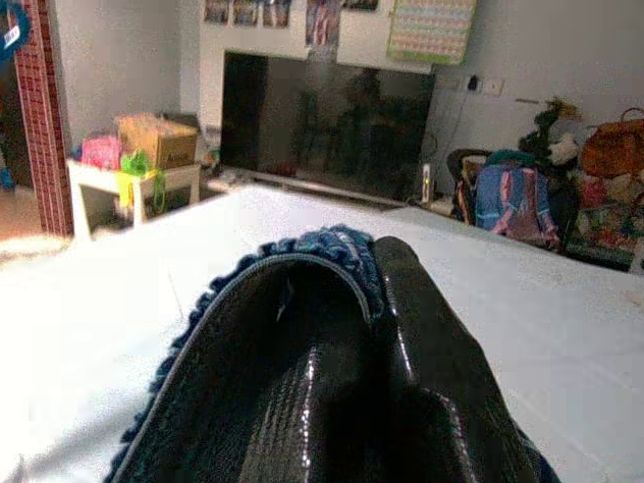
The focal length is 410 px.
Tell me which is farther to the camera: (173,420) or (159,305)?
(159,305)

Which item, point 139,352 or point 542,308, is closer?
point 139,352

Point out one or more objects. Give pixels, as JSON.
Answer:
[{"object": "large black television screen", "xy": [322, 125]}, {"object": "blue-and-pink backpack", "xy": [517, 207]}]

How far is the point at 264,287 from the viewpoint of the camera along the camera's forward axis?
0.081 m

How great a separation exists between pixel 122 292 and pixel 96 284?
0.035m

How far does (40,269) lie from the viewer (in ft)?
1.514

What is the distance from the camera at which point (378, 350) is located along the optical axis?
0.070 m

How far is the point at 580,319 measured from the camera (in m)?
0.514

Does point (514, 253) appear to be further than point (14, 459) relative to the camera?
Yes

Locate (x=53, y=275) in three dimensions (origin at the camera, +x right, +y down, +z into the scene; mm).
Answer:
(-298, 38, 456)

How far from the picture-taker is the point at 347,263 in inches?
3.03

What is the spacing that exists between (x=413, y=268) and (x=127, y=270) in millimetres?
478

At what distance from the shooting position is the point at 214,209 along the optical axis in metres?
0.733

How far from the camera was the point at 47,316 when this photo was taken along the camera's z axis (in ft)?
1.291

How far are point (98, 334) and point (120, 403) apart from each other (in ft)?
0.313

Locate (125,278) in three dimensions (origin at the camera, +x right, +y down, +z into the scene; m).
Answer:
(-0.225, 0.043, 0.472)

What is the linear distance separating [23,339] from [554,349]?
1.698 feet

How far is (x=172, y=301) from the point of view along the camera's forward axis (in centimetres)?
44.4
